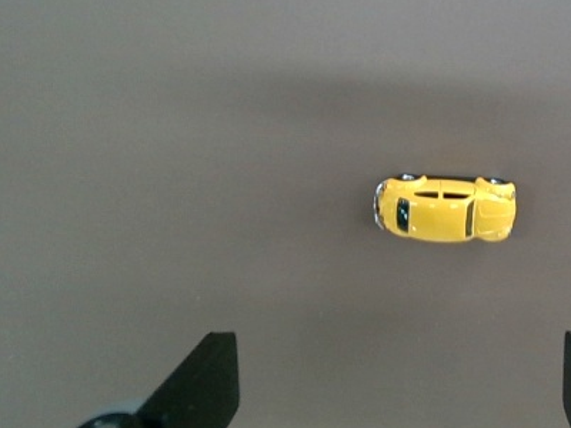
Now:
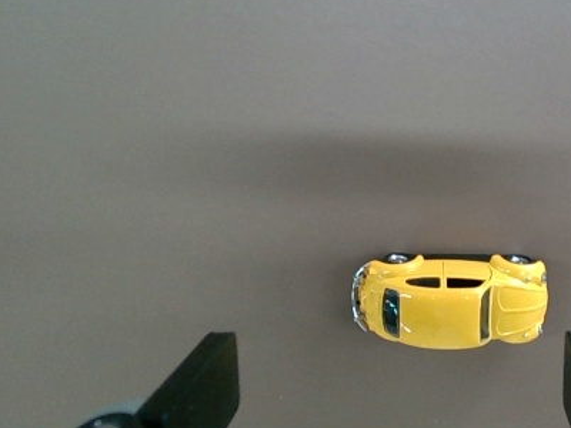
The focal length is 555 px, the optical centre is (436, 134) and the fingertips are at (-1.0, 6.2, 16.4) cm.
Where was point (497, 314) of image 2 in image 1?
[478, 219]
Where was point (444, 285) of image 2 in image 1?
[441, 197]
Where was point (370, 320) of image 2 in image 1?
[387, 221]
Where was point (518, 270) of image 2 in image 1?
[495, 188]
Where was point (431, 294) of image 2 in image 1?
[432, 203]
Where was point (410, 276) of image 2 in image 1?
[417, 190]
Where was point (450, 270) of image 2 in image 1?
[445, 187]
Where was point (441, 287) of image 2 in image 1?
[439, 198]
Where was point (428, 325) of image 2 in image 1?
[429, 225]
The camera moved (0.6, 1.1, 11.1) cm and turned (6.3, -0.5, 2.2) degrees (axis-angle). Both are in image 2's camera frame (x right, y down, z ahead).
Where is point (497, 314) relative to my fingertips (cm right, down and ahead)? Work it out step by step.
Same point in image 1: (478, 219)
Lens distortion: small
With the camera's turn undone = (478, 219) rotated by (-6.3, 0.5, -2.2) degrees = (488, 281)
Parallax in y = 281 - 314 = -33 px
Pixels from centre = 281 - 134 = 147 px
Depth = (focal length * move down - pixels from centre * move ahead) / parallax = (555 * 1.1 - 147 * 11.1) / (-33) = (610.5 - 1631.7) / (-33) = -1021.2 / (-33) = 30.9 cm
Right of the camera = (x - centre x) * depth / focal length = (497 - 436) * 30.9 / 555 = 3.4 cm
Down from the camera = (y - centre y) * depth / focal length = (314 - 134) * 30.9 / 555 = 10.0 cm
Offset = (right, down, depth) - fingertips = (3.4, 10.0, 30.9) - (-1.0, 6.2, 16.4) = (4.4, 3.8, 14.5) cm
Between the fingers? no
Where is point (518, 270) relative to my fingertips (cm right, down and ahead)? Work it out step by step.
Same point in image 1: (495, 188)
Lens distortion: small
With the camera's turn undone = (495, 188) rotated by (-6.3, 0.5, -2.2) degrees = (504, 248)
Parallax in y = 248 - 270 = -22 px
Pixels from centre = 248 - 134 = 114 px
Depth = (focal length * move down - pixels from centre * move ahead) / parallax = (555 * 1.1 - 114 * 11.1) / (-22) = (610.5 - 1265.4) / (-22) = -654.9 / (-22) = 29.8 cm
Right of the camera = (x - centre x) * depth / focal length = (518 - 436) * 29.8 / 555 = 4.4 cm
Down from the camera = (y - centre y) * depth / focal length = (270 - 134) * 29.8 / 555 = 7.3 cm
Offset = (right, down, depth) - fingertips = (4.4, 7.3, 29.8) - (-1.0, 6.2, 16.4) = (5.4, 1.1, 13.4) cm
Between the fingers? no
